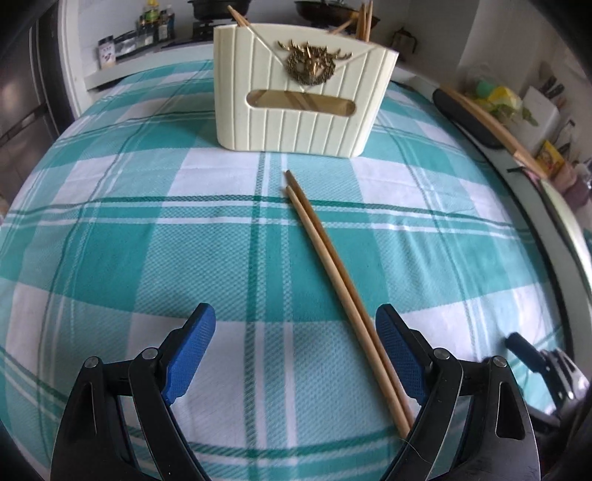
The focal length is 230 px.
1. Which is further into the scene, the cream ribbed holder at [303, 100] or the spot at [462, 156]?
The spot at [462, 156].
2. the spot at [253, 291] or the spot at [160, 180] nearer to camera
The spot at [253, 291].
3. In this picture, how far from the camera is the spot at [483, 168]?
Around 304 mm.
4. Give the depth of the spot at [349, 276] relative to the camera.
Around 150 mm.
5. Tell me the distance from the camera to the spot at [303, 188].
Around 191 mm.
